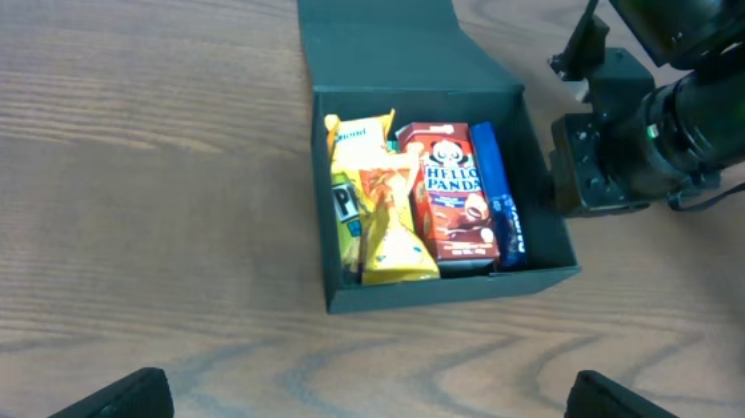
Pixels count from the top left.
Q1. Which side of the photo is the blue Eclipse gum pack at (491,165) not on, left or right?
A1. Left.

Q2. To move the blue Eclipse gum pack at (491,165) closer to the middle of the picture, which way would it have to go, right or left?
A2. Left.

